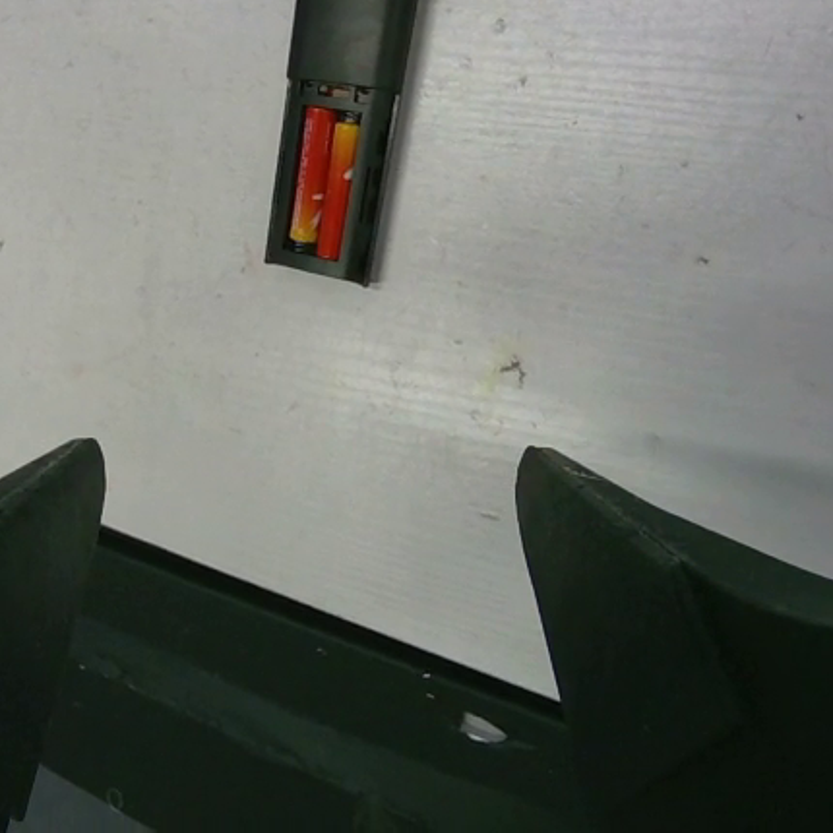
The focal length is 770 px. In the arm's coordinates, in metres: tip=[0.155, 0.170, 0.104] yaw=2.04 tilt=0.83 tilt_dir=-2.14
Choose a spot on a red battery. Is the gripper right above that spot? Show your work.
Red battery: at (318, 121)
Going straight down, the gripper lands at: (473, 371)
Offset right in the image ≈ -0.048 m
Offset up in the image ≈ 0.077 m
Image right, in the arm's axes = (cos(yaw), sin(yaw)) = (cos(2.04), sin(2.04)) = (-0.452, 0.892)
Image up, in the arm's axes = (-sin(yaw), cos(yaw)) = (-0.892, -0.452)
Move = offset right × image right + offset up × image up = -0.048 × (-0.452, 0.892) + 0.077 × (-0.892, -0.452) = (-0.047, -0.078) m
New position = tip + move = (0.155, 0.170) + (-0.047, -0.078) = (0.108, 0.092) m
Distance to move = √((-0.047)² + (-0.078)²) = 0.091 m
Lined up (within 0.02 m)? 0.091 ≥ 0.02, so no
